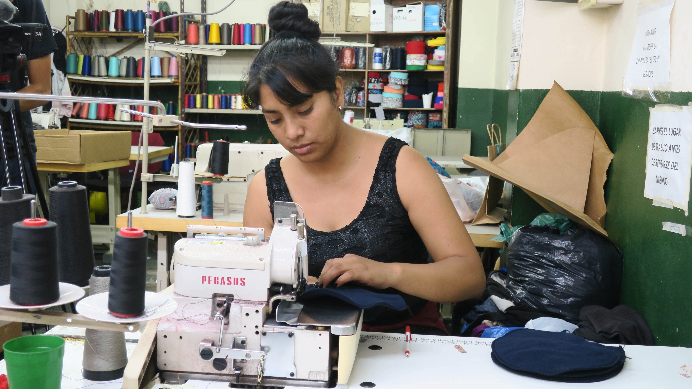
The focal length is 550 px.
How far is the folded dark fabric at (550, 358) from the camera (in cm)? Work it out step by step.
Opposite edges: (491, 347), (624, 361)
True span: about 24.8 cm
Span in the image = sqrt((624 - 491)^2 + (361 - 347)^2) = 134 px
Distance from the camera = focal length * true span / span in the image = 550 * 24.8 / 134 = 101.8 cm
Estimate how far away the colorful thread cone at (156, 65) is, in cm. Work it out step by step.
Opposite edges: (155, 56), (155, 77)
True span: about 24.7 cm
Span in the image = 77 - 56 = 21 px
Distance from the camera = focal length * true span / span in the image = 550 * 24.7 / 21 = 646.9 cm
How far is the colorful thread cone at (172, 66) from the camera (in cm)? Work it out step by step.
Opposite edges: (173, 56), (173, 77)
True span: about 24.6 cm
Span in the image = 77 - 56 = 21 px
Distance from the camera = focal length * true span / span in the image = 550 * 24.6 / 21 = 644.3 cm
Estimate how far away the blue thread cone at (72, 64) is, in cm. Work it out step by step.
Opposite edges: (72, 53), (71, 73)
True span: about 24.1 cm
Span in the image = sqrt((72 - 71)^2 + (73 - 53)^2) = 20 px
Distance from the camera = focal length * true span / span in the image = 550 * 24.1 / 20 = 662.8 cm
